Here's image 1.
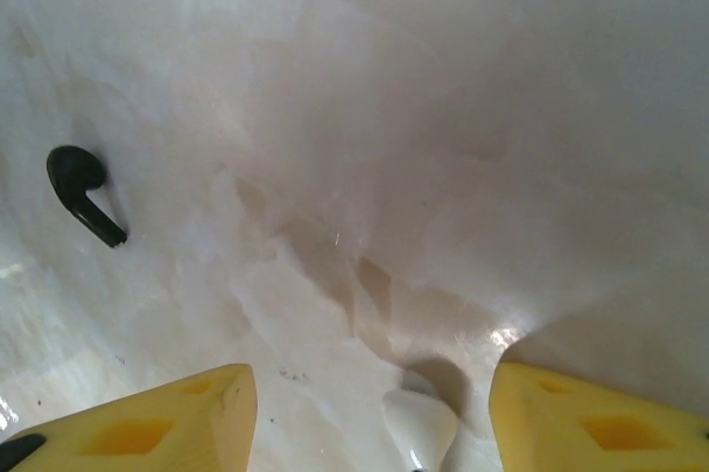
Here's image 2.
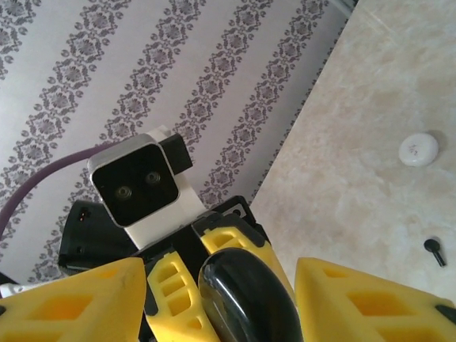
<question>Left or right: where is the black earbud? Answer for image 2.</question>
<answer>Right.</answer>
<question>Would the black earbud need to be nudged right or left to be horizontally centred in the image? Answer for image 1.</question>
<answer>Right.</answer>
